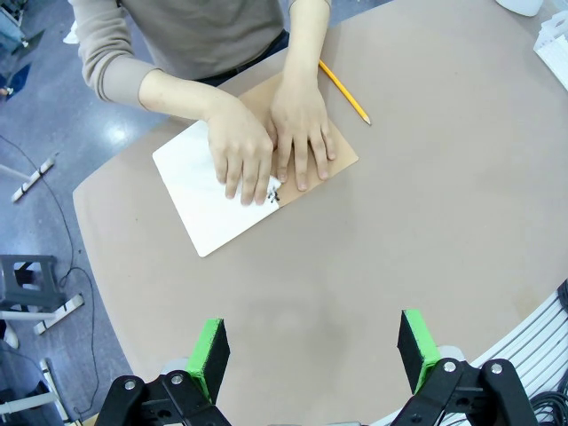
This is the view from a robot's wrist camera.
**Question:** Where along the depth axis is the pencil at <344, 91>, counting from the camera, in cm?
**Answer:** Around 47.8 centimetres

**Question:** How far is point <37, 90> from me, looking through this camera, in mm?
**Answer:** Around 1933 millimetres

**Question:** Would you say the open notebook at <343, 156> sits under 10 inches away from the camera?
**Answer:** Nope

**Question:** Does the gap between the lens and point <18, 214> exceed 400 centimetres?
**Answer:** Nope

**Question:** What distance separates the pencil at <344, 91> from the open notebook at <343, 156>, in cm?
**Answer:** Around 11.1 centimetres

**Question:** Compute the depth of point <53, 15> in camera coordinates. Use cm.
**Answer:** Around 218.9 centimetres

